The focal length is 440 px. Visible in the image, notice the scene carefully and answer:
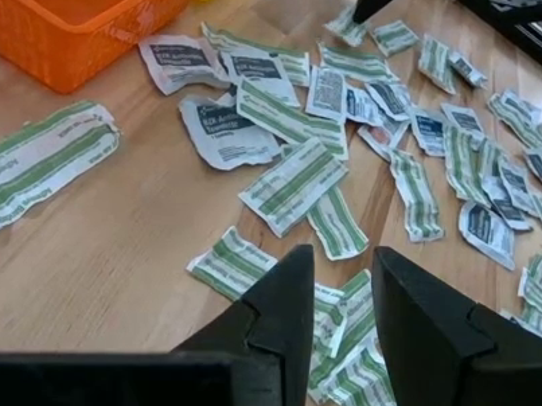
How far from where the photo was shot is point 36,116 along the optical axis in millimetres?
229

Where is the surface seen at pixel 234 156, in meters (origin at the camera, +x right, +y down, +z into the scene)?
(-0.022, -0.028, 0.269)

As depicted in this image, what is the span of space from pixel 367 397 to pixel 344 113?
20.8cm

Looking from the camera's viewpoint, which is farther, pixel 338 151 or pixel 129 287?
pixel 338 151

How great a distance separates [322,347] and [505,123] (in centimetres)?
38.3

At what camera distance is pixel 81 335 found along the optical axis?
183 millimetres

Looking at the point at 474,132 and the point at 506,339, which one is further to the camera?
the point at 474,132

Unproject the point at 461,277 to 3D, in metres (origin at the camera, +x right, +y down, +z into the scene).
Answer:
(0.135, 0.053, 0.299)

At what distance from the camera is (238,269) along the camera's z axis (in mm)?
228

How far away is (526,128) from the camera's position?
483 millimetres

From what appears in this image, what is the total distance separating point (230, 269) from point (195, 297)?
0.024 m

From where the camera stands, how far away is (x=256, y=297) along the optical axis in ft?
0.250

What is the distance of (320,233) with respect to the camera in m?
0.264

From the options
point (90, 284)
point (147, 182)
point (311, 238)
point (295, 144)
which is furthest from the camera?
point (295, 144)

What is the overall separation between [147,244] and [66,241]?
0.035 m

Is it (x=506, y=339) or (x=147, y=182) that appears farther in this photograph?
(x=147, y=182)

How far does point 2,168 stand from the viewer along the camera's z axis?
20.7 cm

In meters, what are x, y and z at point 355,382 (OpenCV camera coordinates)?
(0.042, 0.090, 0.216)

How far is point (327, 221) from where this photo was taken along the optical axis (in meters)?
0.272

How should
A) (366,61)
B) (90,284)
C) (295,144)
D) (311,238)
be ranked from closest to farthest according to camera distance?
(90,284) → (311,238) → (295,144) → (366,61)

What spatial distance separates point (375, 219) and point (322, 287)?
0.252 feet

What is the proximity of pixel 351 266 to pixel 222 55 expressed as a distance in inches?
6.92

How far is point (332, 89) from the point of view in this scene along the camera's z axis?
1.150 feet
